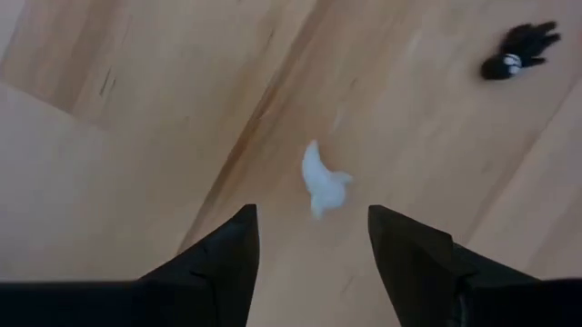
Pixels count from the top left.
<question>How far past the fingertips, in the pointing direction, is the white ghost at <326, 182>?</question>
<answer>Roughly 3.5 centimeters.</answer>
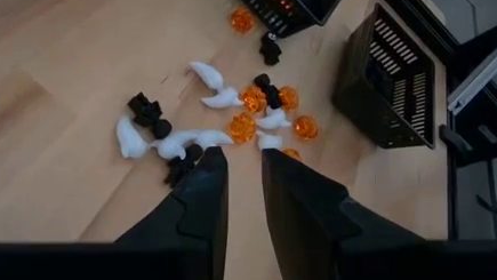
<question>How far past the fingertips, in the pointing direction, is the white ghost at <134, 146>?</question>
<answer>Roughly 11.8 centimeters.</answer>
